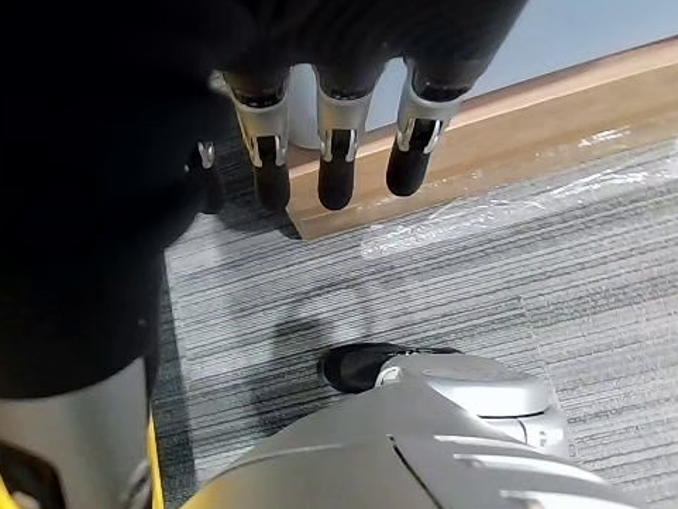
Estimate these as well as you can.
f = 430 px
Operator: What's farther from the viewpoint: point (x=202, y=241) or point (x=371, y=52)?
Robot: point (x=202, y=241)
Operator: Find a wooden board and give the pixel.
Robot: (x=599, y=105)
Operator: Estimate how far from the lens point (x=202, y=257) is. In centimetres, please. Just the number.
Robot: 59.5
